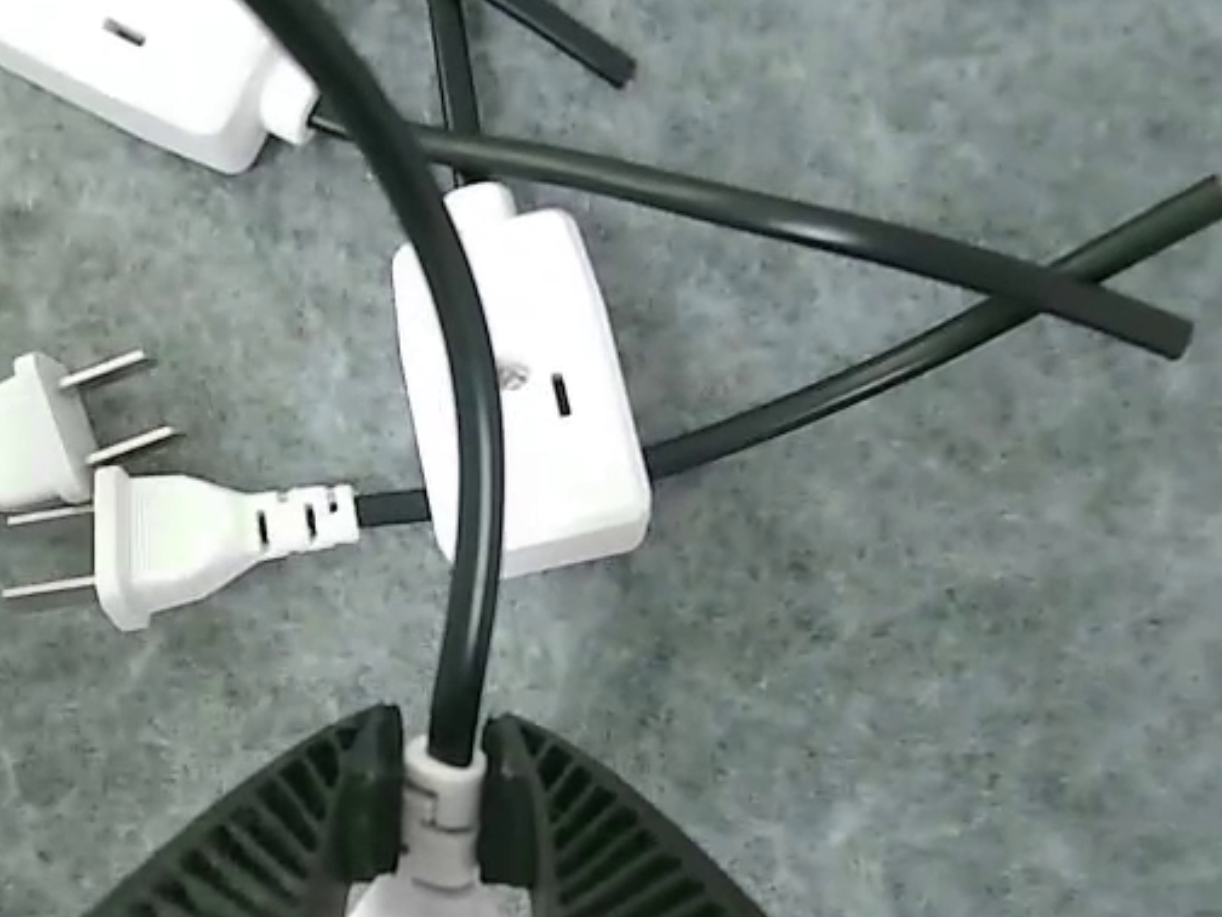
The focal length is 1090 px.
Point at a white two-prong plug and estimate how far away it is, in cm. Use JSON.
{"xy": [175, 539], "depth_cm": 16.4}
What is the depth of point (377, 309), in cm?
17.7
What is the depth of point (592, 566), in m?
0.173
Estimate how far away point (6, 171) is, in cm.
18.1
